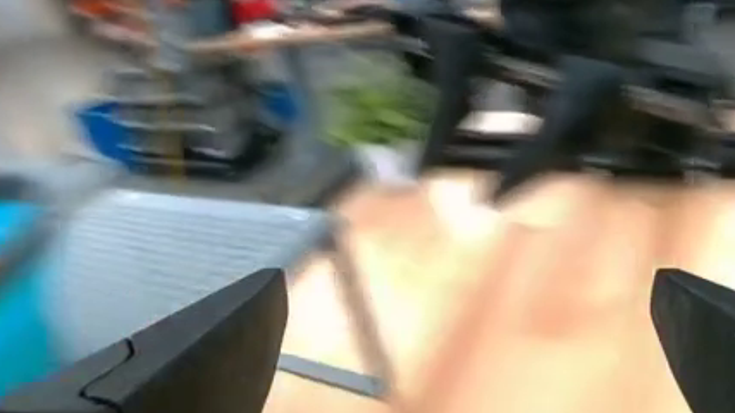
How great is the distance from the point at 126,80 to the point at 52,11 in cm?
184.8

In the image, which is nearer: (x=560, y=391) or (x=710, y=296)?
(x=710, y=296)

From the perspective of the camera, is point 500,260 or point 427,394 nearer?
point 427,394

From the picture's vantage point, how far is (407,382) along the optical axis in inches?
16.59

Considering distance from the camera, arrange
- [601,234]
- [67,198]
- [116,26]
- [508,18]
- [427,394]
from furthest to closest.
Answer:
[116,26]
[601,234]
[427,394]
[508,18]
[67,198]

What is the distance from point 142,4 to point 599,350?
3.035 m

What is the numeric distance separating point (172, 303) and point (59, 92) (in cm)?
513.6

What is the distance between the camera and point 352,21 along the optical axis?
2.323m

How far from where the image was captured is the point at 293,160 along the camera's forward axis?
10.860ft

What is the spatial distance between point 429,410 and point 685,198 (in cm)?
34.9

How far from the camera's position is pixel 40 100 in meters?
4.730

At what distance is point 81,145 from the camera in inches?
180.70

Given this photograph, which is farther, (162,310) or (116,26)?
(116,26)

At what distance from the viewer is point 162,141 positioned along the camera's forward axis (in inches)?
136.34

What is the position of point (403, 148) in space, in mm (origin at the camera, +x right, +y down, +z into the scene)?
(44, -68, 654)

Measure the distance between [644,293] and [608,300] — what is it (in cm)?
3.0

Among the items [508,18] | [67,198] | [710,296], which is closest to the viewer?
[710,296]

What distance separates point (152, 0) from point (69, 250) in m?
2.829

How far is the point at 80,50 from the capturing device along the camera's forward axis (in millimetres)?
4759

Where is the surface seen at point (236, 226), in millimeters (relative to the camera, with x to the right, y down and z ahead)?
(-82, 13, 368)

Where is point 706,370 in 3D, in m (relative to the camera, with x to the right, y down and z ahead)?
(0.055, 0.027, 0.085)

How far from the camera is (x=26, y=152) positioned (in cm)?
455.1

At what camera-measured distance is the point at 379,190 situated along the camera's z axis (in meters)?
0.726
